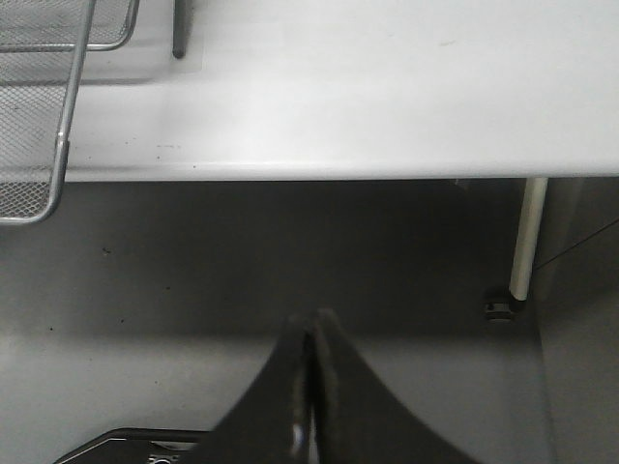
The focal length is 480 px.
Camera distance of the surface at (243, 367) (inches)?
approx. 41.7 inches
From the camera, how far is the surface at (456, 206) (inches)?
approx. 45.1 inches
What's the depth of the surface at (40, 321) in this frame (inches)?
approx. 43.9 inches
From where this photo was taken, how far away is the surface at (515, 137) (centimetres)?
approx. 39.6 centimetres
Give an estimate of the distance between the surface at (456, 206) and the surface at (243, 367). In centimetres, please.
approx. 62.3 centimetres
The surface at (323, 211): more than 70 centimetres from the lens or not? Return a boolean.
true
